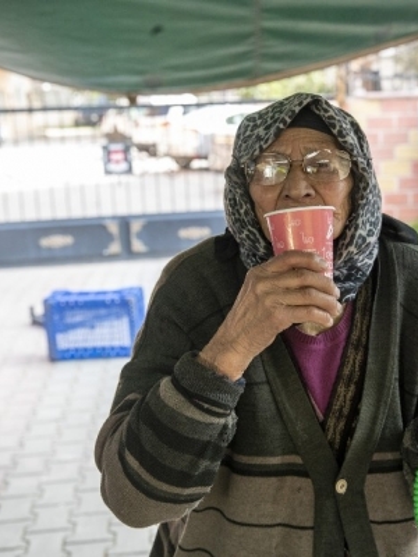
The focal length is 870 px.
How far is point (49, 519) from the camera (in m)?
4.020
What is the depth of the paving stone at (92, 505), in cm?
418.4
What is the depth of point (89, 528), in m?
3.918
